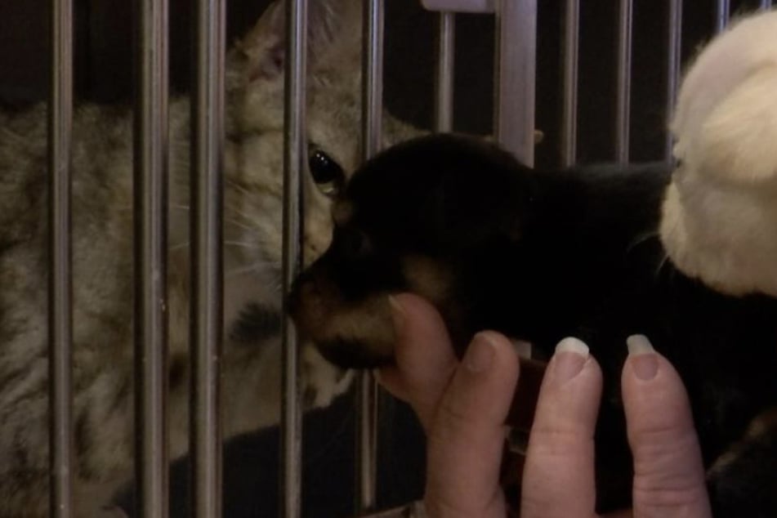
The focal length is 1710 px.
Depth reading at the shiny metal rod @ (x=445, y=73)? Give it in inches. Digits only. 18.5
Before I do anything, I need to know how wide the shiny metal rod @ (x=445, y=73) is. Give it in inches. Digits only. 0.2
